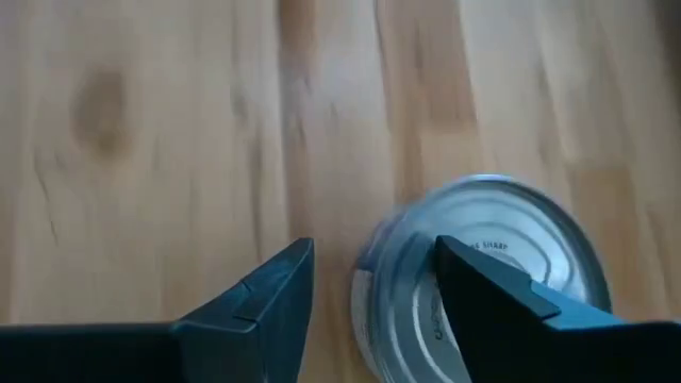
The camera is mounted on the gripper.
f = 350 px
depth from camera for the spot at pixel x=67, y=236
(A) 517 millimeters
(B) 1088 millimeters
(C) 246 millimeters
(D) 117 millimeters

D

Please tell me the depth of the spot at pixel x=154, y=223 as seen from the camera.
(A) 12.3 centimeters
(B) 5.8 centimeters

A

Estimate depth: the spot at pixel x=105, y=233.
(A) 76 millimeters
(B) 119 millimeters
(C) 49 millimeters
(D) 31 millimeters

B

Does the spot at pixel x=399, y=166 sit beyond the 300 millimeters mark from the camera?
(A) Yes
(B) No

B

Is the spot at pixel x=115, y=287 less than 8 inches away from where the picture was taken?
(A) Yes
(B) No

A

